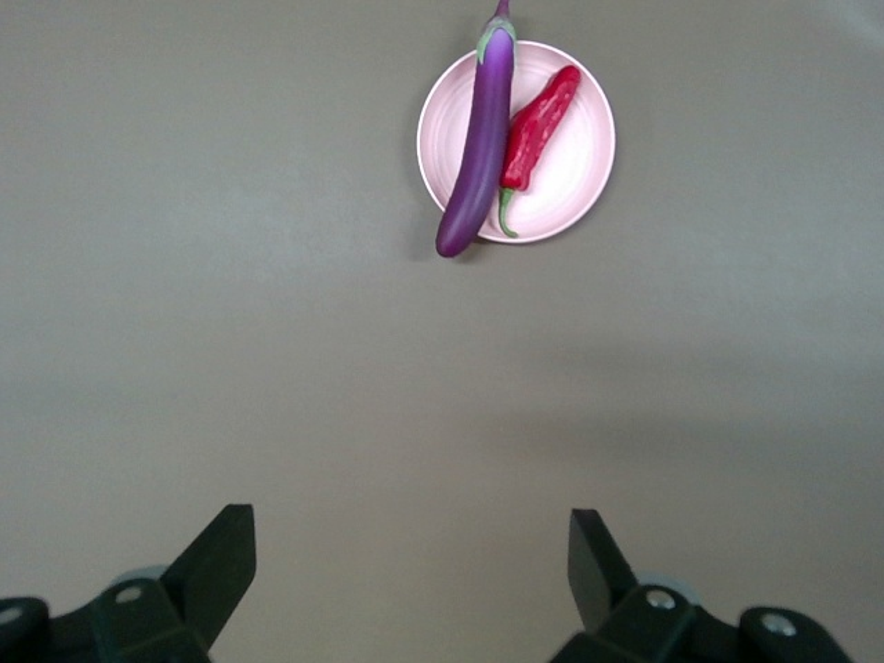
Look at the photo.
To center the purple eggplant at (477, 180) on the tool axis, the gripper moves 39 mm right and 180 mm up.
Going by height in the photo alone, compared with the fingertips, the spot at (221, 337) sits higher.
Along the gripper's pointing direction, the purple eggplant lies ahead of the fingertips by 360 mm.
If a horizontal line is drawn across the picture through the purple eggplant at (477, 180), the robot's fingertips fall below it.
